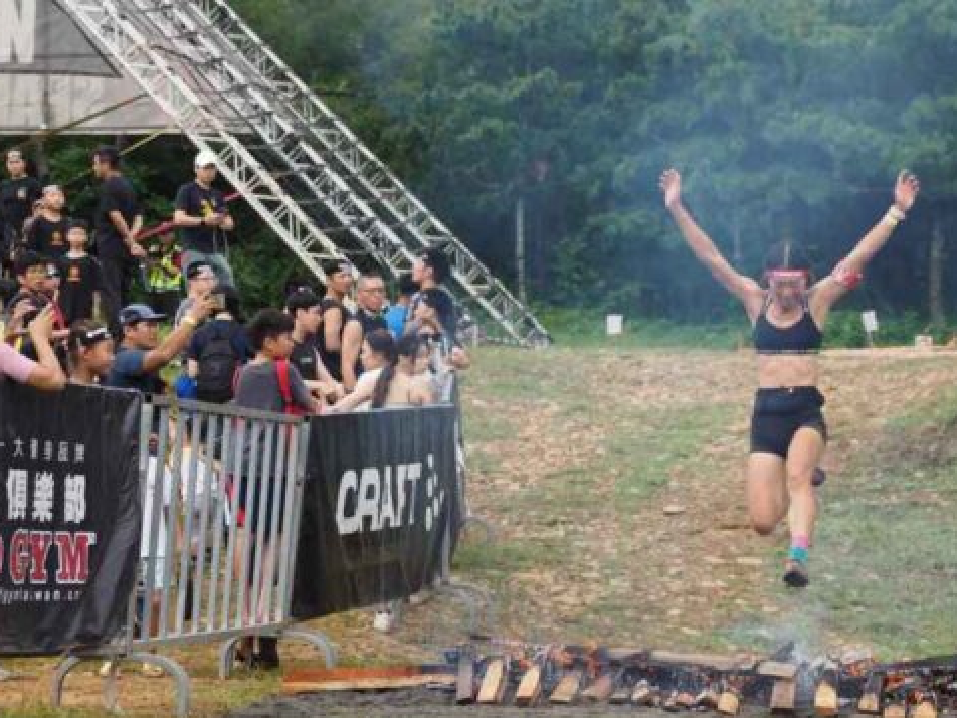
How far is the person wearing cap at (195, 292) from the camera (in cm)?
1407.8
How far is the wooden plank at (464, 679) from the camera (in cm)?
1300.4
